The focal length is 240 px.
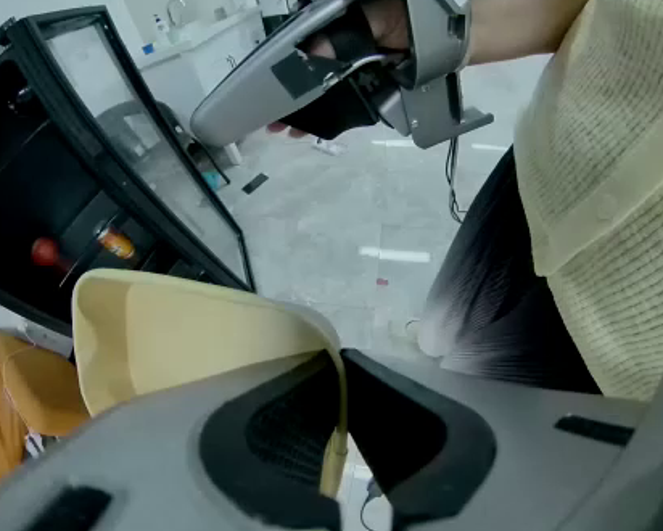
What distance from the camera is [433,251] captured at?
3.210 feet

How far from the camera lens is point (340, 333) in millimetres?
888

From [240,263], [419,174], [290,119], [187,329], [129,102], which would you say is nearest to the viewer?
[187,329]

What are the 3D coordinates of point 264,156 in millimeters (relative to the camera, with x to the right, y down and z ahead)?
(-442, -700, 1451)

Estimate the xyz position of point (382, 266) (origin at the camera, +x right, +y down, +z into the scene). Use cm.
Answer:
(20.8, 0.5, 98.6)

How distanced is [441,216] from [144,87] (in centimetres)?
122.7

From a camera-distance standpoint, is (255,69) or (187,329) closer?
(255,69)

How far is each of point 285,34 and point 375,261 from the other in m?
0.955

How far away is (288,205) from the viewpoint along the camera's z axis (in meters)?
1.219

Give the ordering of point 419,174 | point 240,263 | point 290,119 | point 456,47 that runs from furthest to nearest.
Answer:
point 419,174, point 240,263, point 290,119, point 456,47

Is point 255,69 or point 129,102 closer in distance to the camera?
point 255,69

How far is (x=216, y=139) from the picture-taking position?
110mm

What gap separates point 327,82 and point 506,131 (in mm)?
1883

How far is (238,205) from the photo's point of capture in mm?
1280

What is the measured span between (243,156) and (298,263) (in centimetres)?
95.8

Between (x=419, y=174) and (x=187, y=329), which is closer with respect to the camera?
(x=187, y=329)

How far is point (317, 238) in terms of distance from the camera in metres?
1.094

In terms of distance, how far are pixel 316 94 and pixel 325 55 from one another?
19mm

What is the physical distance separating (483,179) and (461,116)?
1291 millimetres

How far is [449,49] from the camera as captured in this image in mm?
72

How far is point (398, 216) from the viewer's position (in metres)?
1.085

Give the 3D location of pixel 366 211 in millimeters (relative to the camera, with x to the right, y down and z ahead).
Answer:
(165, -255, 1123)

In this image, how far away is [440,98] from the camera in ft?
0.359
